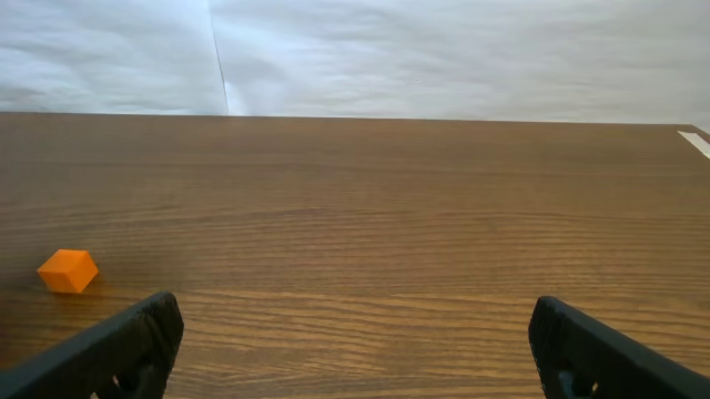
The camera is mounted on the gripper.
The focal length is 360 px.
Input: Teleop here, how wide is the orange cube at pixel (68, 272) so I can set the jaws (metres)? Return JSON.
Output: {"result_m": 0.042}
